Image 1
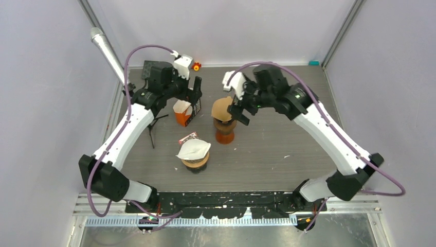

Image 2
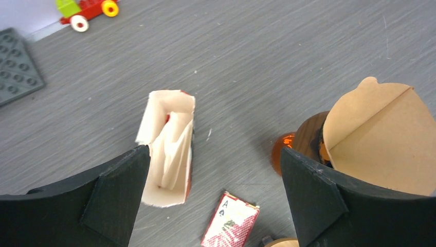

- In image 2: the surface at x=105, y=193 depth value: 9.2 centimeters
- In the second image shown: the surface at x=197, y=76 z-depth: 42.4 centimeters
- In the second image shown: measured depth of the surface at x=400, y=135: 20.4 centimeters
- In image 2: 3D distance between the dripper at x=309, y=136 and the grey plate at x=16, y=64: 51.1 centimeters
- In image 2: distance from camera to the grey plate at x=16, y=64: 40.1 centimeters
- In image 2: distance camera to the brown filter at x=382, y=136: 21.4 centimeters
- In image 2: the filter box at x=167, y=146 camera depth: 28.6 centimeters
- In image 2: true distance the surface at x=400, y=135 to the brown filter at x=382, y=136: 1.3 centimeters
